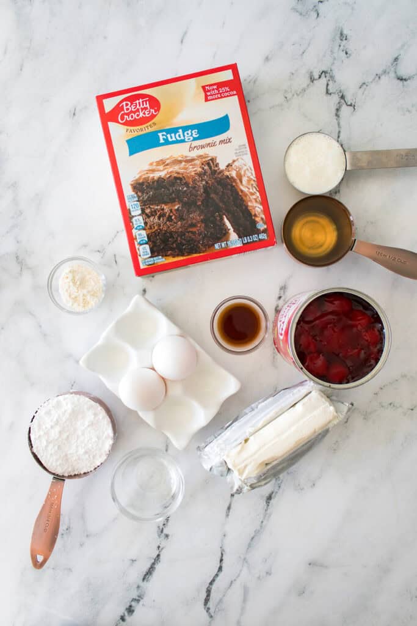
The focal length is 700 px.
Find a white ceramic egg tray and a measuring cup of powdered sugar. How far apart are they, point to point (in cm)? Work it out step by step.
White ceramic egg tray: at (179, 394), depth ≈ 71.8 cm
Measuring cup of powdered sugar: at (66, 455), depth ≈ 71.0 cm
Difference in the image plane ≈ 12.9 cm
Depth difference = 71.8 − 71.0 = 0.8 cm
Straight-line distance = √(difference in the image plane² + depth difference²) = √(12.9² + 0.8²) = 12.9 cm
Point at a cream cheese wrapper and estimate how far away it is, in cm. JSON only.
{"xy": [271, 436], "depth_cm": 65.7}
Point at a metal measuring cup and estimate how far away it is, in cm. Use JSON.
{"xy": [55, 497], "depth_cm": 72.3}
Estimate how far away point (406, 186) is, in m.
0.743
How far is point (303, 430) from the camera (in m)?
0.652
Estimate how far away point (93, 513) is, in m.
0.740
